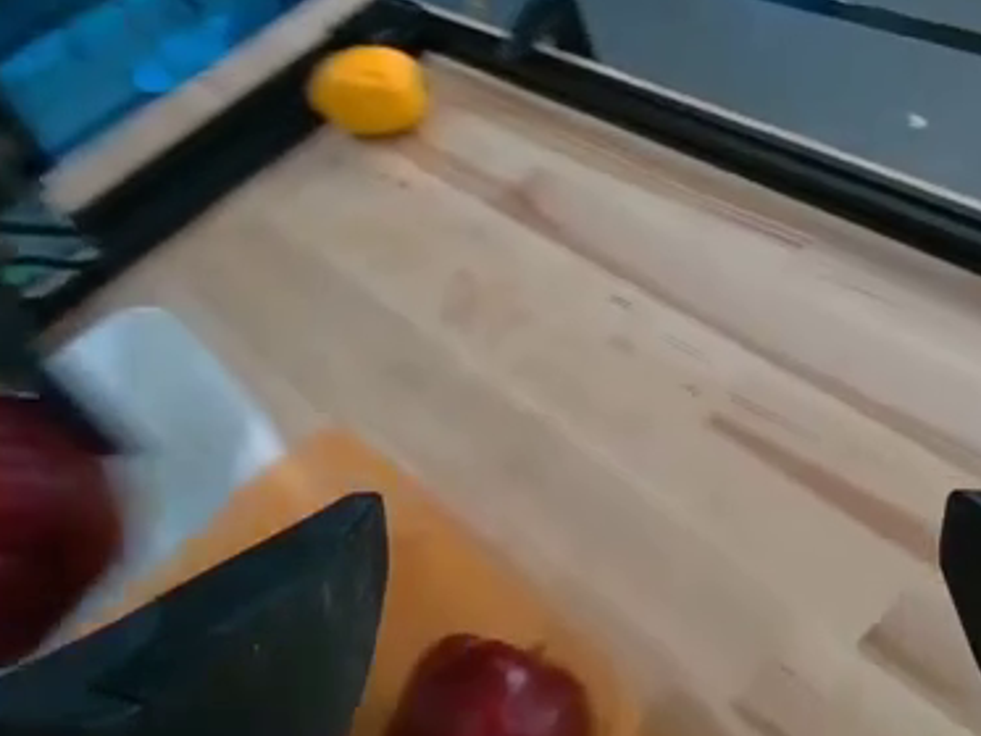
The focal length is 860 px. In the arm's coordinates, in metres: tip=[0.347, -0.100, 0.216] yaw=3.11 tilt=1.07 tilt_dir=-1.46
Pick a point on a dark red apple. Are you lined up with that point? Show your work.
Dark red apple: at (490, 732)
Where the gripper would land if it went straight down: below the picture
Offset right in the picture ≈ -0.090 m
Offset up in the picture ≈ 0.030 m
Picture right, in the arm's axes = (cos(yaw), sin(yaw)) = (cos(3.11), sin(3.11)) = (-1.000, 0.032)
Picture up, in the arm's axes = (-sin(yaw), cos(yaw)) = (-0.032, -1.000)
Move = offset right × picture right + offset up × picture up = -0.090 × (-1.000, 0.032) + 0.030 × (-0.032, -1.000) = (0.089, -0.033) m
Target = tip + move = (0.347, -0.100) + (0.089, -0.033) = (0.436, -0.133) m
Length of the move = √(0.089² + (-0.033)²) = 0.095 m
Lined up (within 0.02 m)? 0.095 ≥ 0.02, so no
